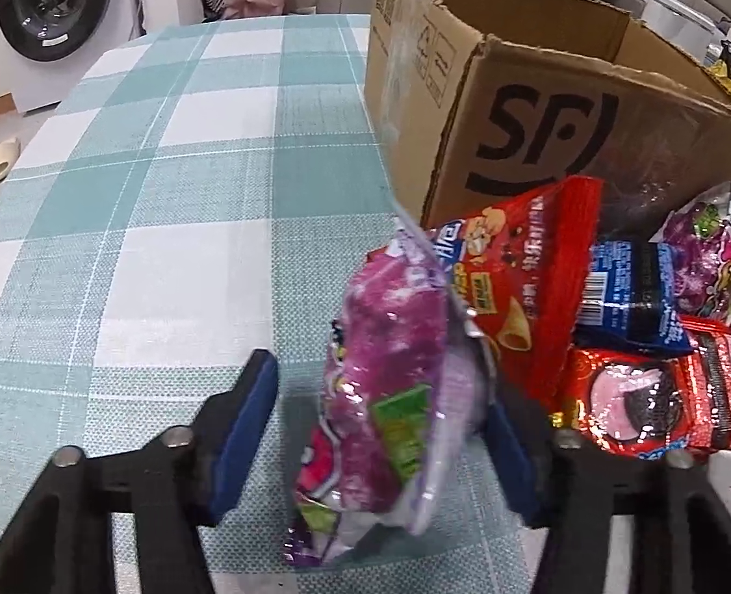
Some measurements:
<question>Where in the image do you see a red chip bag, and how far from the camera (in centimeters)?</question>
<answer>(521, 290), 11 centimetres</answer>
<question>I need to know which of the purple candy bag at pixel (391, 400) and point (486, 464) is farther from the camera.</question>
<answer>point (486, 464)</answer>
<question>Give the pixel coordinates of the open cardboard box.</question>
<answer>(547, 108)</answer>
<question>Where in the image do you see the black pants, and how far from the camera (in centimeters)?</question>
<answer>I can't tell, because I don't see any black pants.</answer>
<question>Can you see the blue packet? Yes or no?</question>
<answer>yes</answer>
